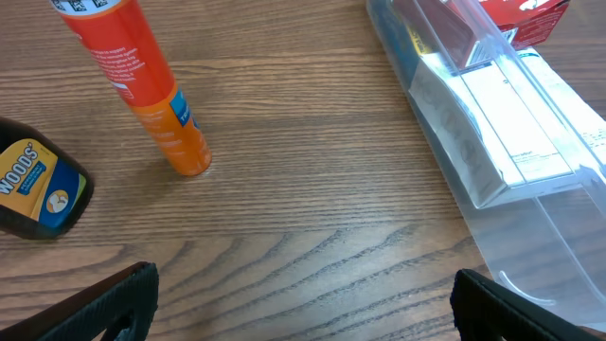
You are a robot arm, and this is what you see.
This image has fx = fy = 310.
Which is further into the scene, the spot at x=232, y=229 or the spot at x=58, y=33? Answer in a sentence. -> Between the spot at x=232, y=229 and the spot at x=58, y=33, the greater distance from the camera belongs to the spot at x=58, y=33.
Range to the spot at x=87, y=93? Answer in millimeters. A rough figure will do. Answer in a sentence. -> The depth at the spot at x=87, y=93 is 250 mm.
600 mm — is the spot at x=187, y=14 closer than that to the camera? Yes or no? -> Yes
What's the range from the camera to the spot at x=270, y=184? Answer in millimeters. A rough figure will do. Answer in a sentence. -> Seen from the camera, the spot at x=270, y=184 lies at a depth of 211 mm.
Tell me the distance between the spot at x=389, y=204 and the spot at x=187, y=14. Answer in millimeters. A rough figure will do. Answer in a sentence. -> The distance of the spot at x=389, y=204 from the spot at x=187, y=14 is about 262 mm.
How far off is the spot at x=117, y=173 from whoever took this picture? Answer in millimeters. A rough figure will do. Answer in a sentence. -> The camera is separated from the spot at x=117, y=173 by 215 mm.
